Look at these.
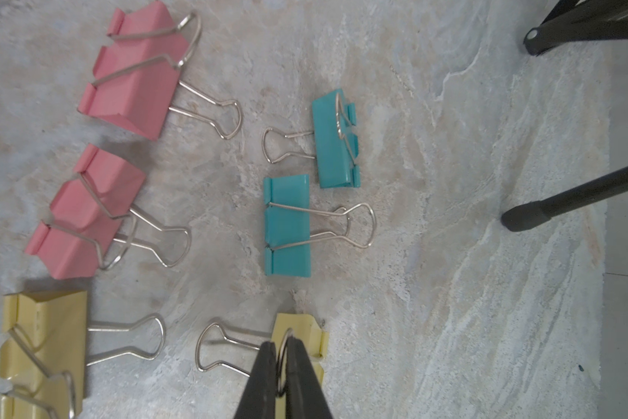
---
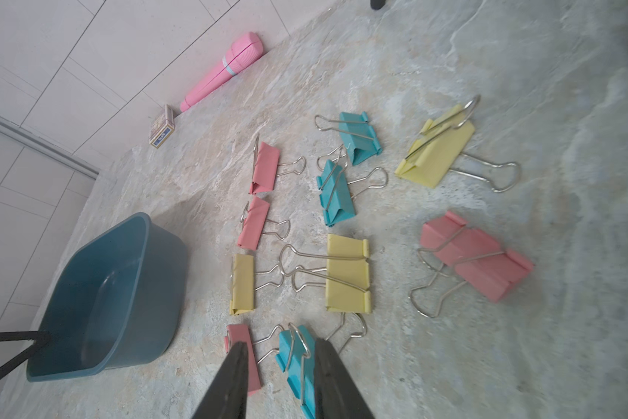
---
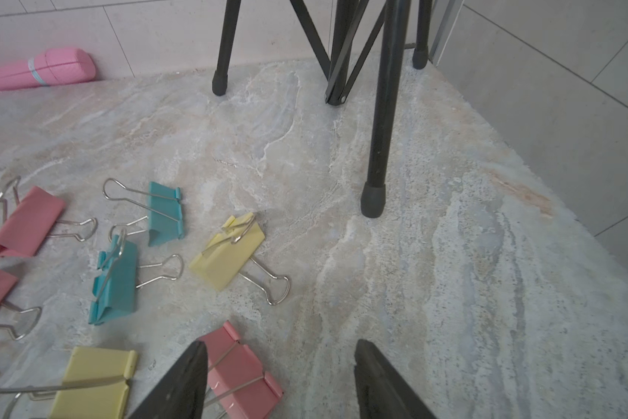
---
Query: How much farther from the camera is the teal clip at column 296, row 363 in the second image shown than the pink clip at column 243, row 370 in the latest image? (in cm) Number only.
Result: 3.8
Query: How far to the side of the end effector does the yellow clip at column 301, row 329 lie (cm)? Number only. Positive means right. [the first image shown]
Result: 1.1
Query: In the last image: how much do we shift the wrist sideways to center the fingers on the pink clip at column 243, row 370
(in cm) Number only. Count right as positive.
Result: -2.1
